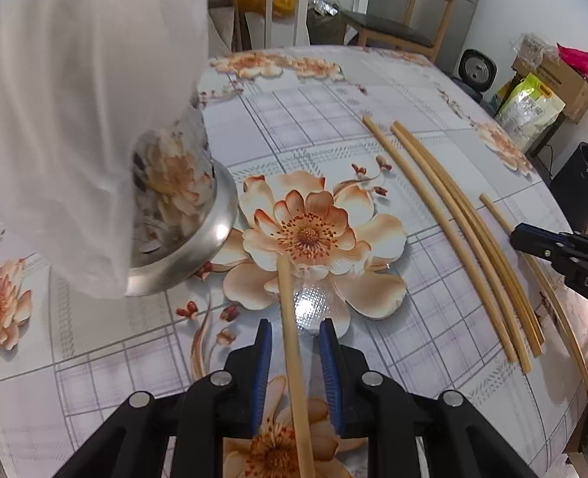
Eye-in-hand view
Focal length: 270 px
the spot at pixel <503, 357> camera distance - 5 inches.
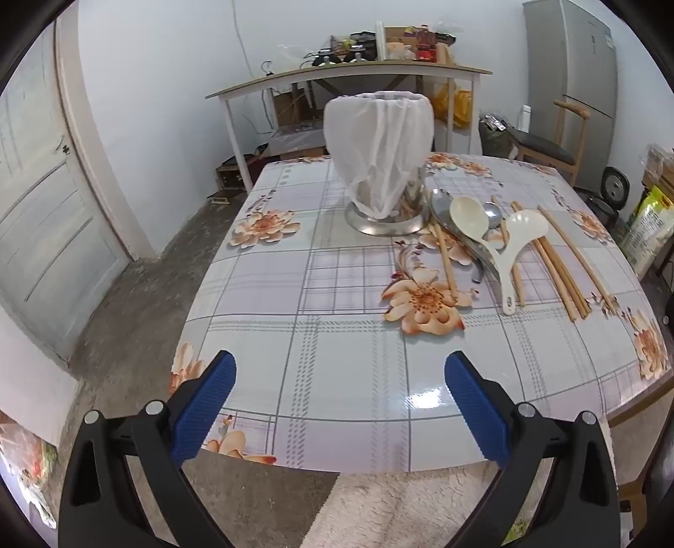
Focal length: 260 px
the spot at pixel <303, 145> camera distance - 45 inches.
